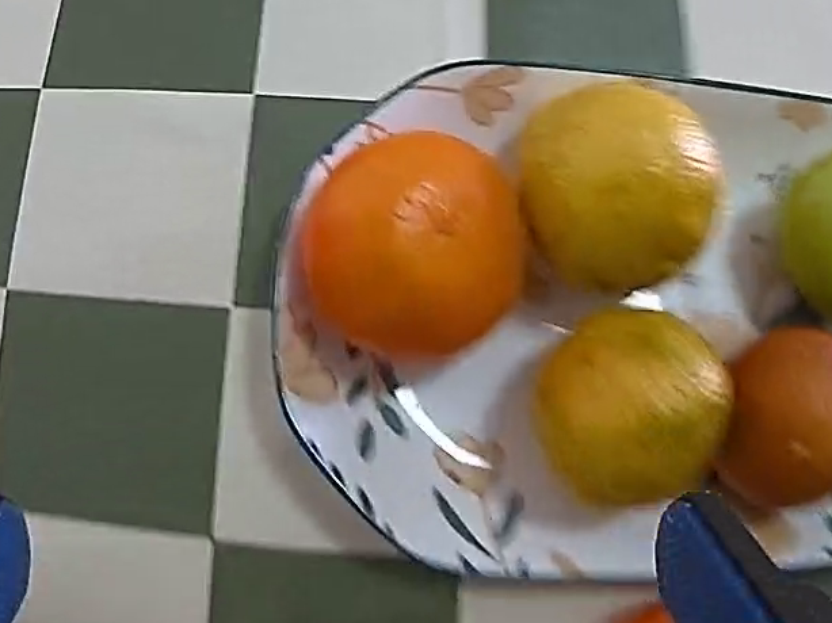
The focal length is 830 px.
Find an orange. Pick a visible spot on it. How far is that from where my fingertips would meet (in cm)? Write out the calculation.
Where the fingertips would meet: pixel (336, 477), depth ≈ 13.1 cm
Orange: pixel (411, 230), depth ≈ 21.0 cm
Forward = object depth − fingertip depth = 21.0 − 13.1 = 7.9 cm
Right of the fingertips ≈ 1.9 cm
Down from the fingertips ≈ -4.3 cm
Total distance = √(forward² + right² + down²) = √(7.9² + 1.9² + (-4.3)²) = 9.2 cm
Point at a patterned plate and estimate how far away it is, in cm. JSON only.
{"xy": [434, 451], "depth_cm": 24.7}
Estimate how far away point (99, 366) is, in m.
0.264
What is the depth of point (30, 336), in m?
0.267
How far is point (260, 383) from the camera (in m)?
0.263
